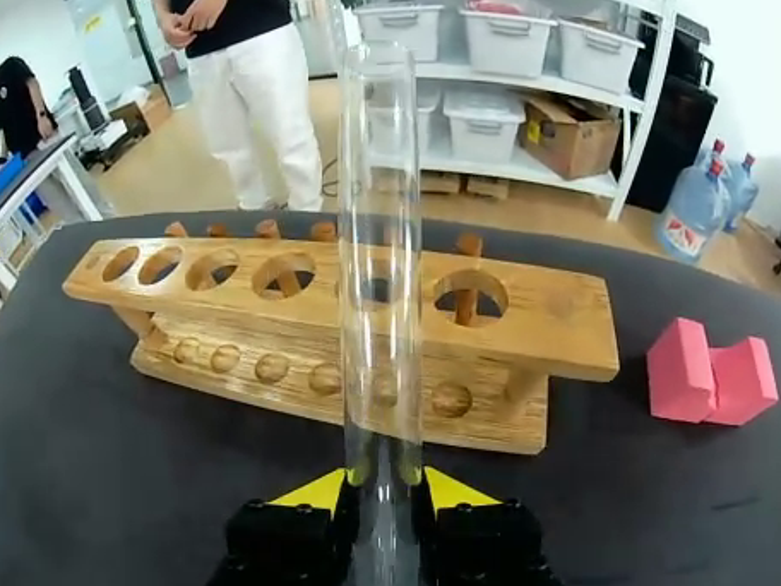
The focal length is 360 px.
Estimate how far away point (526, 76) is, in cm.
90.6
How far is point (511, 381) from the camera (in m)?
0.139
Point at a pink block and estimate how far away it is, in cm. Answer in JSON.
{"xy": [679, 360], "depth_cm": 14.2}
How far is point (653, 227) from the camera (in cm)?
130.1
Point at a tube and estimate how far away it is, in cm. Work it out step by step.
Location: (377, 208)
Opposite edges: (343, 349), (420, 349)
Apparent size = 420 − 343 = 77 px
Real size ≈ 1.9 cm
Distance = focal length × real size ÷ apparent size = 360 × 1.9 ÷ 77 = 8.9 cm
